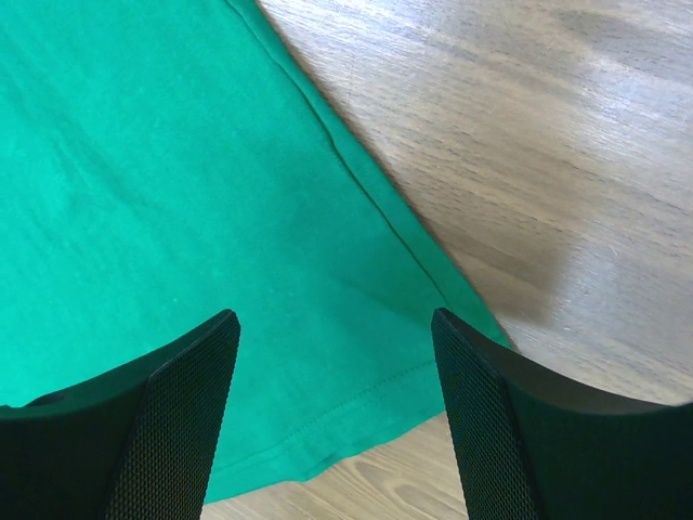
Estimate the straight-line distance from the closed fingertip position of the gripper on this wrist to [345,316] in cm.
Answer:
3.9

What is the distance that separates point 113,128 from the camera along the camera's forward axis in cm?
19.1

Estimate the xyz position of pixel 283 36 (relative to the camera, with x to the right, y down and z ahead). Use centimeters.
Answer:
(-2.3, -7.9, 14.9)

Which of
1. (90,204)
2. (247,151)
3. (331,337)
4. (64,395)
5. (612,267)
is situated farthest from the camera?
(90,204)

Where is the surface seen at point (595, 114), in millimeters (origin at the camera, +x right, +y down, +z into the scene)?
(73, -44, 125)

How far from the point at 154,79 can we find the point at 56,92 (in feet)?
0.192

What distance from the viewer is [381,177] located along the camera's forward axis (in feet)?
0.508

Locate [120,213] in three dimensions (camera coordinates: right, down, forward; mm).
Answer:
(-113, -24, 211)

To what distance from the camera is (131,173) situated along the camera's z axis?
0.198 metres

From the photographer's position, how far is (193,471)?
0.355 ft

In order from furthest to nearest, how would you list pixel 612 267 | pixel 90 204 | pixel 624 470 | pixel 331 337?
pixel 90 204, pixel 331 337, pixel 612 267, pixel 624 470

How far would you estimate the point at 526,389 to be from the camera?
3.09 inches

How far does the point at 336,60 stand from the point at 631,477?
0.140 metres

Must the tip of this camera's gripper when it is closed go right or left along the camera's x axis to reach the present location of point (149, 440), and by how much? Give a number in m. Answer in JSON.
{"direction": "left", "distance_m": 0.035}

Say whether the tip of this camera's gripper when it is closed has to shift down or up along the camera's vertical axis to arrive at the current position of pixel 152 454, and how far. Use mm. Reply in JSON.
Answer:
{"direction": "down", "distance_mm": 20}

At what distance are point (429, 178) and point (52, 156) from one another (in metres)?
0.188

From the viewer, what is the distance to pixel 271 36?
14.9cm

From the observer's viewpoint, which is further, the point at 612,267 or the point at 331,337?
the point at 331,337

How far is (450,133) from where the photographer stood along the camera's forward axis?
14.2 cm

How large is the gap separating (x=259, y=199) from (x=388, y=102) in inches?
2.64

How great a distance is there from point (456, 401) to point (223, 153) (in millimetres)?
130

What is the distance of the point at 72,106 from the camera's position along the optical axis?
0.194 metres

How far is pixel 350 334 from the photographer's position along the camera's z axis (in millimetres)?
190

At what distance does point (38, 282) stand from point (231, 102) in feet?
0.623

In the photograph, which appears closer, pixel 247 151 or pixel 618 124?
pixel 618 124

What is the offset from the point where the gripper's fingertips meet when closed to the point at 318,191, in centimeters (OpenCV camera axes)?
(-0.6, -4.7, 1.8)

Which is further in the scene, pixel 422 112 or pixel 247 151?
pixel 247 151
